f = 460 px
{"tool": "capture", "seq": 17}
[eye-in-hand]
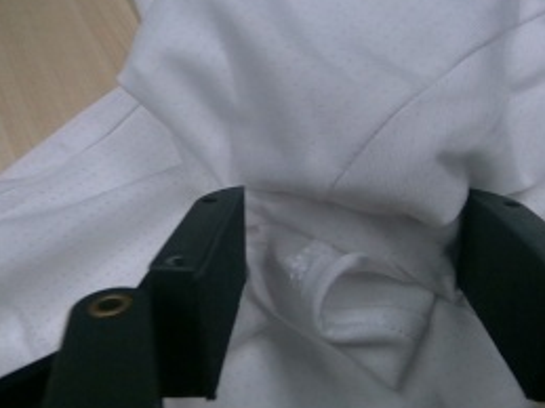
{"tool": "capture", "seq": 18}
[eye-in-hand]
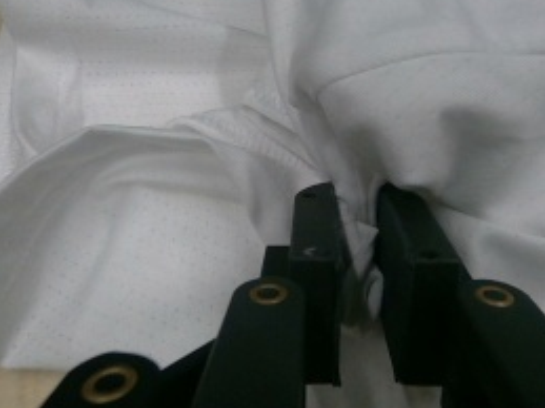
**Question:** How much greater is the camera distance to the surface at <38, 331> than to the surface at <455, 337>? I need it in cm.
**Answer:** ~3.0 cm.

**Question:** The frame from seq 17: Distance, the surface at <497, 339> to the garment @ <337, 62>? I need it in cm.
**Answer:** ~5.7 cm.

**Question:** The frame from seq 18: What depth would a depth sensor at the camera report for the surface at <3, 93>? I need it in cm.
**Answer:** ~13.9 cm.

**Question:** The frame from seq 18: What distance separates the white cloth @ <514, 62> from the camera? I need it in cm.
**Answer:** ~10.8 cm.

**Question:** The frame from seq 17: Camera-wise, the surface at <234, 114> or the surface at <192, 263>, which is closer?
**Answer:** The surface at <192, 263>.

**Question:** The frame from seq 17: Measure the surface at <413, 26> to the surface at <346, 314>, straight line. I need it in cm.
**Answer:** ~5.6 cm.

